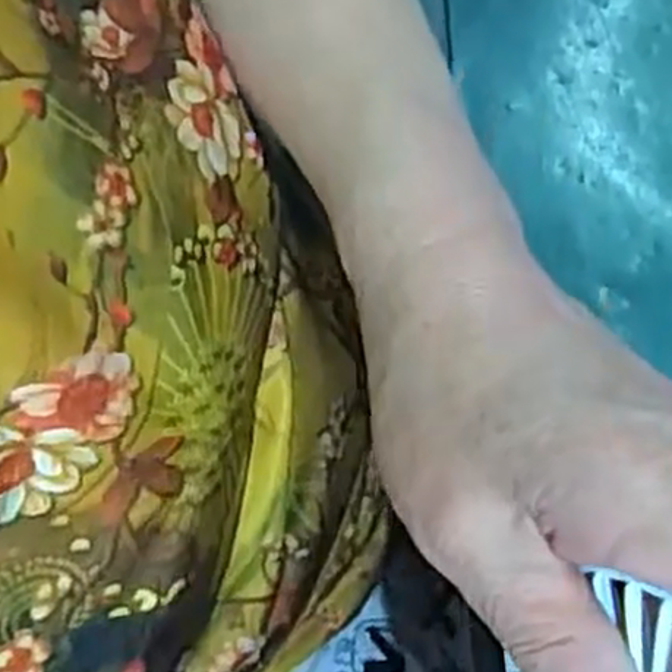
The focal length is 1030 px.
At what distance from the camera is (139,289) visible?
9.21 inches

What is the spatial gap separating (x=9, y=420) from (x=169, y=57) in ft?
0.296

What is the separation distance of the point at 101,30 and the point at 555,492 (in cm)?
13.9

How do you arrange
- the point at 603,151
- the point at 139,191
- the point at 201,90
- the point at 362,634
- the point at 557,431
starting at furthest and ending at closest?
the point at 362,634 → the point at 603,151 → the point at 201,90 → the point at 139,191 → the point at 557,431

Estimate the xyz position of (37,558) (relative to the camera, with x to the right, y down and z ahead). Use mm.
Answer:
(-64, 48, 244)

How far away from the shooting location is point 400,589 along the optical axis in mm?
500

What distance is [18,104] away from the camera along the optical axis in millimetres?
202

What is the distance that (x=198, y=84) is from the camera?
256mm

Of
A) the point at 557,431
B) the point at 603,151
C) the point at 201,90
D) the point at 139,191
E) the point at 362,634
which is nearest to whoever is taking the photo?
the point at 557,431

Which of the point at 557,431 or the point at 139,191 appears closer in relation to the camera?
the point at 557,431

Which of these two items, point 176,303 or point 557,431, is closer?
point 557,431

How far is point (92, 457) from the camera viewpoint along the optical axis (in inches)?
9.32

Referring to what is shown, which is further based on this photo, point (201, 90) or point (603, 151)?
point (603, 151)

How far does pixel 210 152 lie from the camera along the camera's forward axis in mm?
258

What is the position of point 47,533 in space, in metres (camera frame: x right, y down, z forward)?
(-0.062, 0.043, 0.243)

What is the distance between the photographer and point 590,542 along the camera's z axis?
191 mm

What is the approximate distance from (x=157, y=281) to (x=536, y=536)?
0.100 m

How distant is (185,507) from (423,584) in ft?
0.876

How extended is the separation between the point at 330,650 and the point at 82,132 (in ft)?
1.063

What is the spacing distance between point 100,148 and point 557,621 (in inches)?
5.22

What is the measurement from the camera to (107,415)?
9.11 inches

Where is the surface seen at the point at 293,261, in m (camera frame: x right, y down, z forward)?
(-0.013, -0.025, 0.343)

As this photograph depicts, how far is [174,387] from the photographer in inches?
9.67
